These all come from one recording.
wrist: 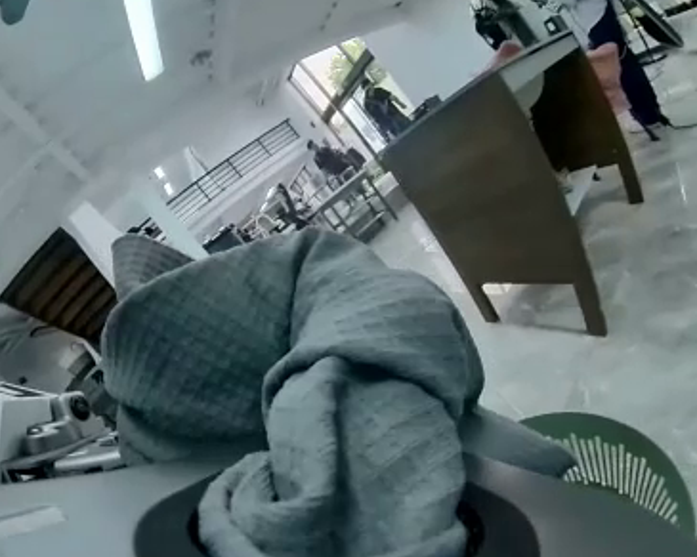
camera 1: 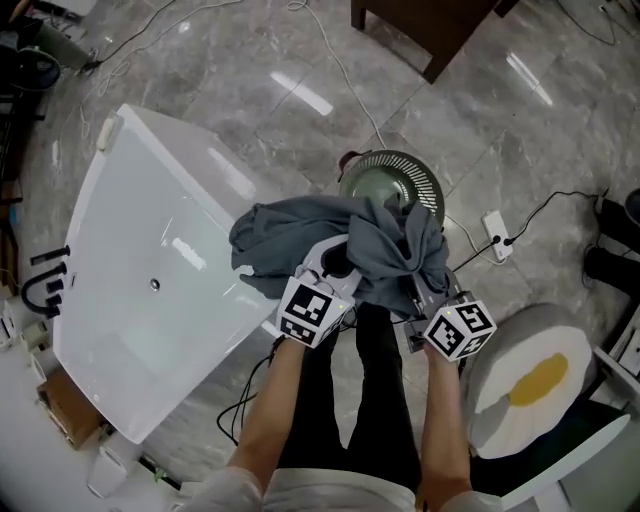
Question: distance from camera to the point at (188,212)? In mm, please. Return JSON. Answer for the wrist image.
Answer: {"estimate_mm": 6279}

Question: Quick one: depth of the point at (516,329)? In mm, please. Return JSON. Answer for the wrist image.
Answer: {"estimate_mm": 923}

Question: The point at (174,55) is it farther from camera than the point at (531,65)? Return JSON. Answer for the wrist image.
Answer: {"estimate": true}

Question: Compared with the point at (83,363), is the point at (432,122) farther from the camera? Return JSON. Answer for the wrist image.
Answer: {"estimate": false}

